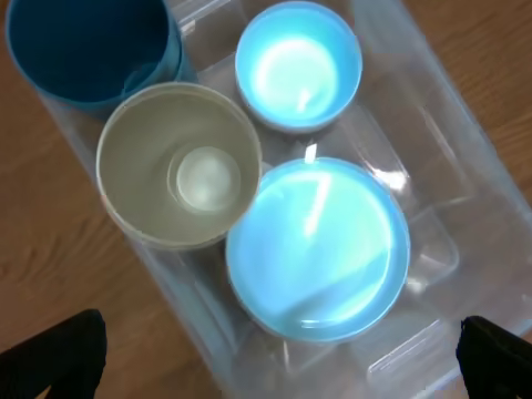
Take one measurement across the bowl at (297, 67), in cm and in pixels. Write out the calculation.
Actual size ≈ 12.4 cm
Edges: (235, 67), (362, 67)
Size in pixels = 362 − 235 = 127 px
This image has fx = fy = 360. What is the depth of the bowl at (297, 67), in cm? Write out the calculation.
Distance from the camera = focal length × actual size ÷ size in pixels = 360 × 12.4 ÷ 127 = 35.1 cm
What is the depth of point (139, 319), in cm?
39.6
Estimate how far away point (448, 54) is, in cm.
42.3
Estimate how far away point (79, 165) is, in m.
0.40
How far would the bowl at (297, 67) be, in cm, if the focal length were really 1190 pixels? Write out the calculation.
Distance from the camera = focal length × actual size ÷ size in pixels = 1190 × 12.4 ÷ 127 = 116.2 cm
